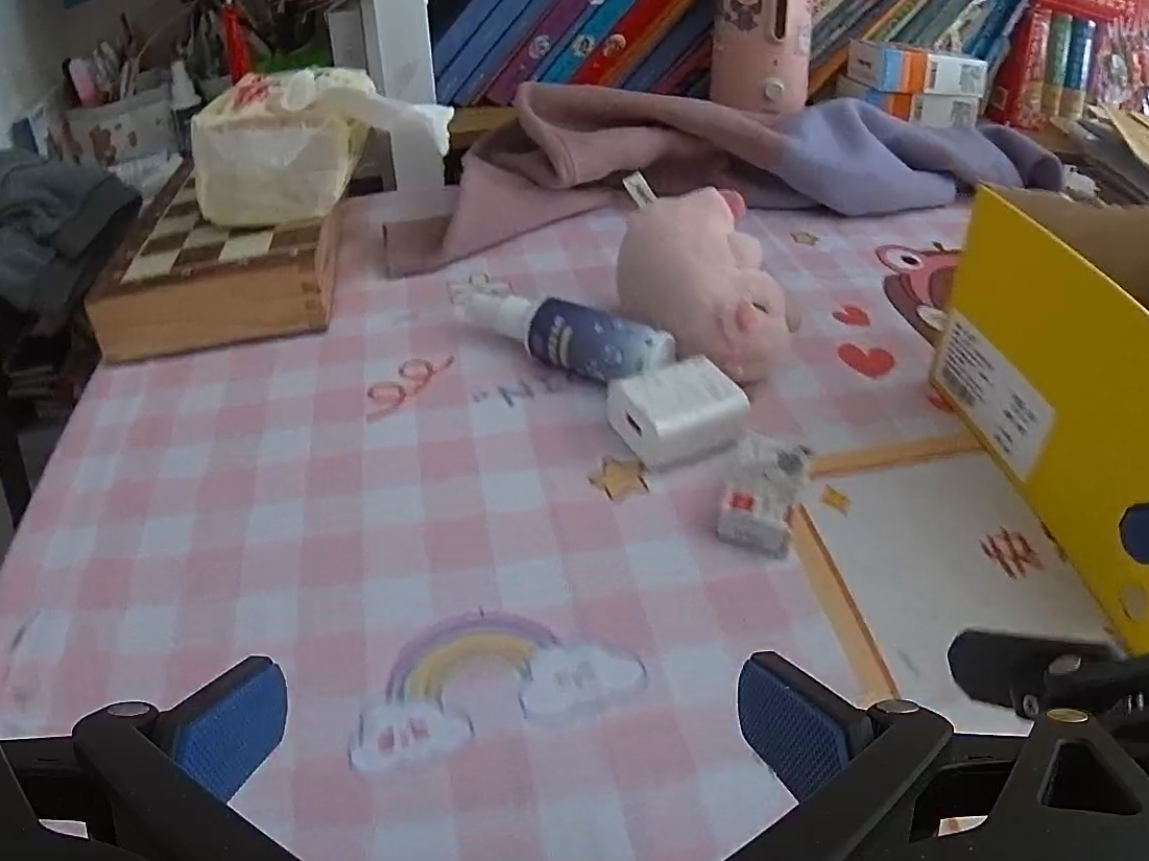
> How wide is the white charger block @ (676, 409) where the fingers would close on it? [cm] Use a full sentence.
The breadth of the white charger block @ (676, 409) is about 6 centimeters.
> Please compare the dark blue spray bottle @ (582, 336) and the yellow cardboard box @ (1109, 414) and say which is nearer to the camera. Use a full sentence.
Comparing the dark blue spray bottle @ (582, 336) and the yellow cardboard box @ (1109, 414), the smaller distance from the camera belongs to the yellow cardboard box.
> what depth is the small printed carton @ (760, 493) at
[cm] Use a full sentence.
From the lens, the small printed carton @ (760, 493) is about 31 centimeters away.
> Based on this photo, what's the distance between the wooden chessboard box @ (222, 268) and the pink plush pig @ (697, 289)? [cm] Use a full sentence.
Between the wooden chessboard box @ (222, 268) and the pink plush pig @ (697, 289), the distance is 26 centimeters.
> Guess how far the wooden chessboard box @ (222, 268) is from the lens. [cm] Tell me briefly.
The wooden chessboard box @ (222, 268) sits 41 centimeters from the camera.
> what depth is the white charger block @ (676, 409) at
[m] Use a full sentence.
In this image, the depth of the white charger block @ (676, 409) is roughly 0.33 meters.
